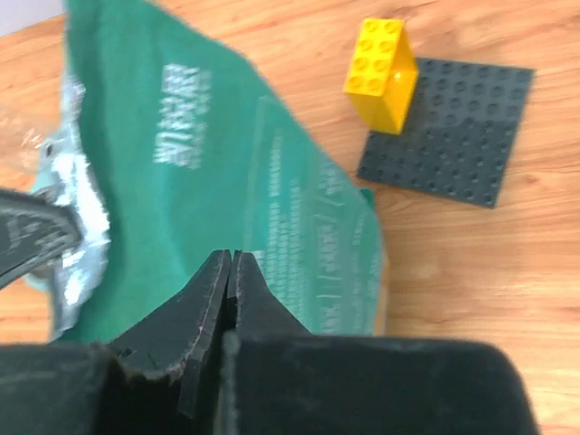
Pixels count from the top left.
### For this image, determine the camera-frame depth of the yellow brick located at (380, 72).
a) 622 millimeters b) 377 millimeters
b)

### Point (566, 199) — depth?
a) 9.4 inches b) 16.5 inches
b)

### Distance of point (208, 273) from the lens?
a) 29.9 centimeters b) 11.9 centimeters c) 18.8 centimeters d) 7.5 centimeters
b)

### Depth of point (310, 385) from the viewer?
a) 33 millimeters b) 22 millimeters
a)

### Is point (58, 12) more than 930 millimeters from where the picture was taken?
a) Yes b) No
b)

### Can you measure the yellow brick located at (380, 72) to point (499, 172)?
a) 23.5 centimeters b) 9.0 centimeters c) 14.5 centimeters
c)

